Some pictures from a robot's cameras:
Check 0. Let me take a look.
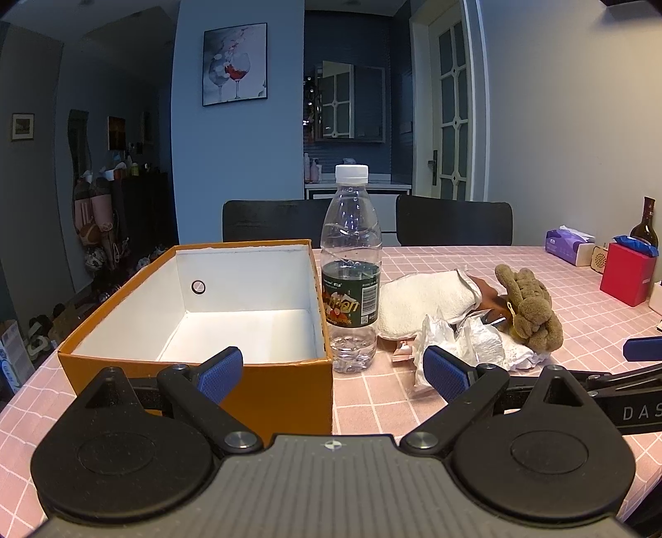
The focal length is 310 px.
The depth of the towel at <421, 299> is 39.9 centimeters.
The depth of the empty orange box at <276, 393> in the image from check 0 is 17.5 centimeters.
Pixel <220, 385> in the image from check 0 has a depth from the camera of 10.4 centimeters.
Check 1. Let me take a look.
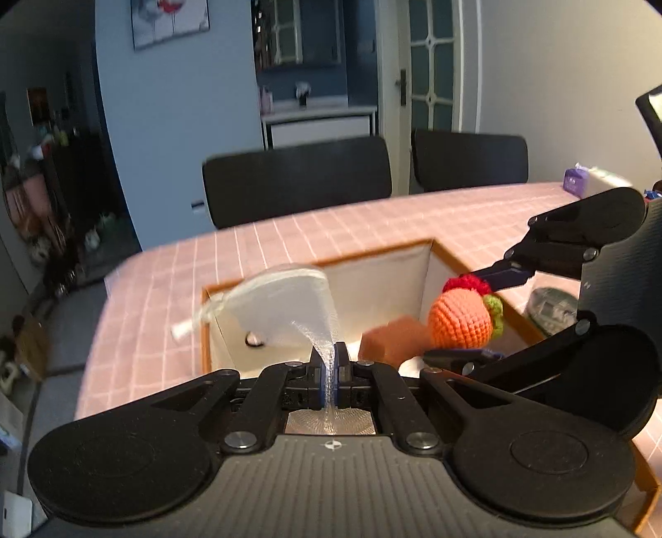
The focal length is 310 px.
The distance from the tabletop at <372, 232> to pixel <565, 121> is 83.6 centimeters.
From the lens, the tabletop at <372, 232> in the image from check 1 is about 50.5 centimeters away.
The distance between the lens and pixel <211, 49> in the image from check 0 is 149.9 centimeters.
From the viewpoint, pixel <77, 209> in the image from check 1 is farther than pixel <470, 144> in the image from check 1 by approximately 126.1 centimeters.
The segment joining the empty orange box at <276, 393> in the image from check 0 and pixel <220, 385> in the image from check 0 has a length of 7.8 centimeters.
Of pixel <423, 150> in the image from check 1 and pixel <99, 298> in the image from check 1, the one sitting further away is pixel <99, 298> in the image from check 1.
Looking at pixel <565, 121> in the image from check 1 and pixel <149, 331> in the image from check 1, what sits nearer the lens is pixel <149, 331> in the image from check 1.
